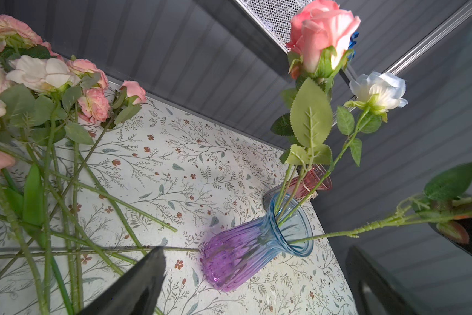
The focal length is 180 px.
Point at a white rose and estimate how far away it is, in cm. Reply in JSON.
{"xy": [42, 74], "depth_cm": 31.2}
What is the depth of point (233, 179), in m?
0.60
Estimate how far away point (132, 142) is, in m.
0.43
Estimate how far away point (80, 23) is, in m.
0.42
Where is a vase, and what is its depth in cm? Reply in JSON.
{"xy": [241, 249], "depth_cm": 32.9}
